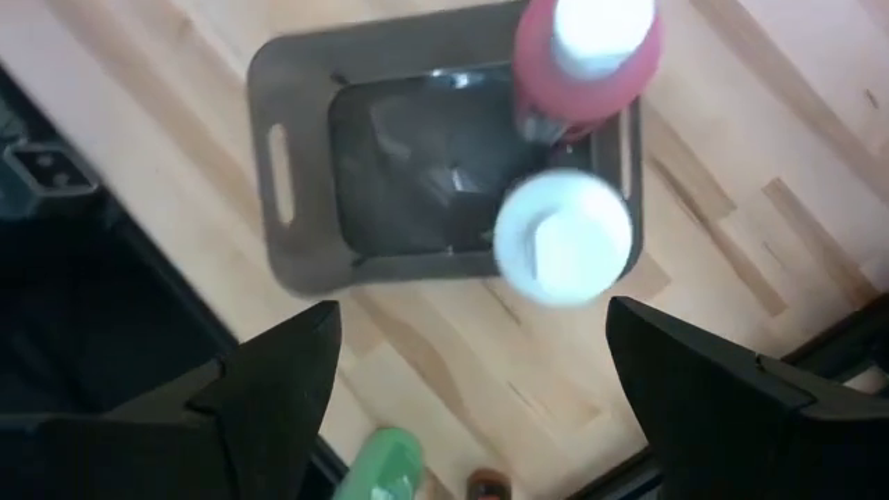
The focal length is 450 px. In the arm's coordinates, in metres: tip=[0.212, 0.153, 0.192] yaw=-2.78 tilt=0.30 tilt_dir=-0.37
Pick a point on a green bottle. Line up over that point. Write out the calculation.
Green bottle: at (384, 477)
Where the gripper would land: (508, 274)
Offset right in the image ≈ -0.082 m
Offset up in the image ≈ -0.154 m
Image right, in the arm's axes = (cos(yaw), sin(yaw)) = (cos(-2.78), sin(-2.78)) = (-0.935, -0.354)
Image up, in the arm's axes = (-sin(yaw), cos(yaw)) = (0.354, -0.935)
Move = offset right * image right + offset up * image up = -0.082 * (-0.935, -0.354) + (-0.154) * (0.354, -0.935) = (0.022, 0.173) m
Goal = tip + move = (0.212, 0.153) + (0.022, 0.173) = (0.234, 0.326) m
Distance to move = sqrt(0.022^2 + 0.173^2) = 0.174 m
Lined up before the move (within 0.02 m)? 0.174 >= 0.02, so no
